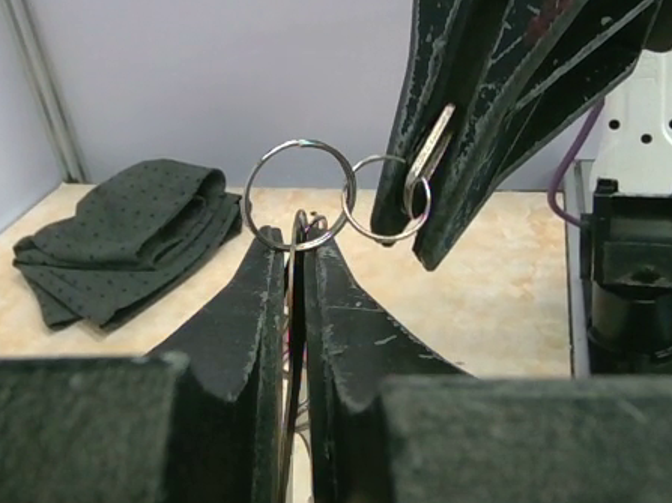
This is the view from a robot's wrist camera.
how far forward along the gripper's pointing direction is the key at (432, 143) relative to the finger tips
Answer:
Looks like 0.7 cm.
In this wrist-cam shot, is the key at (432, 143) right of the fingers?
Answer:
yes
